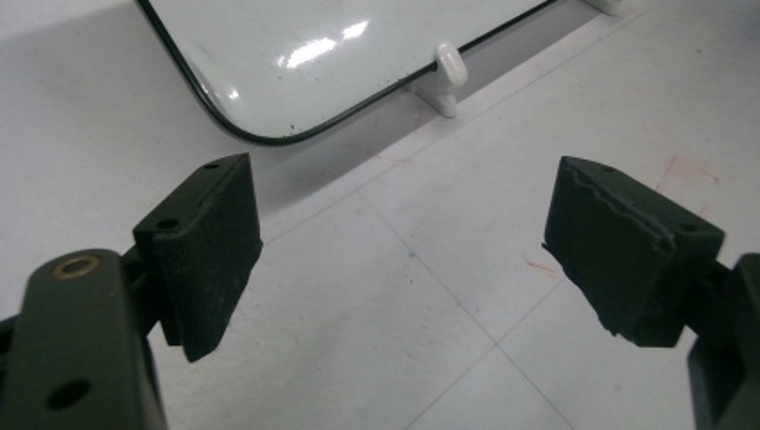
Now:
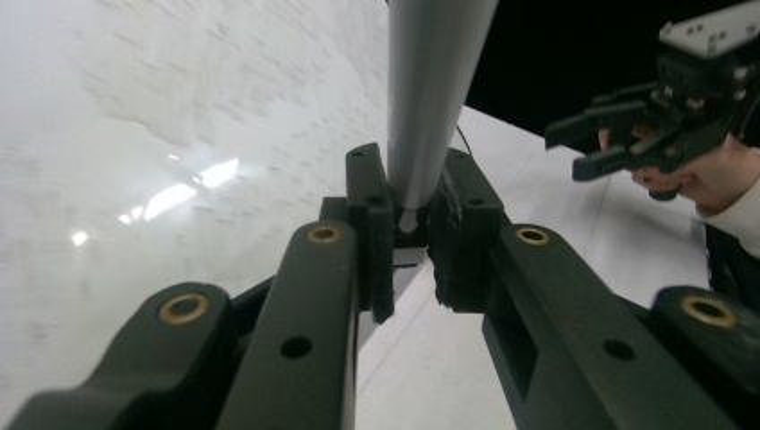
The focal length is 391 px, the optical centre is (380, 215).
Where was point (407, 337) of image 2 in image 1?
[562, 70]
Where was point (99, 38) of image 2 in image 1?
out of view
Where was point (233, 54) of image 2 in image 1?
out of view
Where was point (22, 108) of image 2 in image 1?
out of view
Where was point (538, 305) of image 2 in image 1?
on the gripper
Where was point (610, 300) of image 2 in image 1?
on the gripper
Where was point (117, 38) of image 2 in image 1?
out of view
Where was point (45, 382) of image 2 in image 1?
out of view
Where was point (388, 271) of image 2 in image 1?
on the gripper
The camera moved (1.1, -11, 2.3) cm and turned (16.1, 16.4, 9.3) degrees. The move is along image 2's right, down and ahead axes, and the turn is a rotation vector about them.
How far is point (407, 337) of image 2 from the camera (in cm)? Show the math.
Same point in image 1: (562, 70)
Lens distortion: small
Without the rotation = (562, 70) rotated by (-16.1, -16.4, -9.3) degrees = (418, 177)
Shift in y = 177 − 337 = -160 px
Pixels from centre = 177 − 215 = -38 px
Depth = (focal length × move down − pixels from centre × move ahead) ÷ shift = (391 × (-11) − (-38) × 2.3) ÷ (-160) = (-4301 − (-87.4)) ÷ (-160) = -4213.6 ÷ (-160) = 26.3 cm
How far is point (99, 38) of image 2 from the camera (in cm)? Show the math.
Same point in image 1: out of view, so can't triangulate
Estimated depth ≈ 17.7 cm
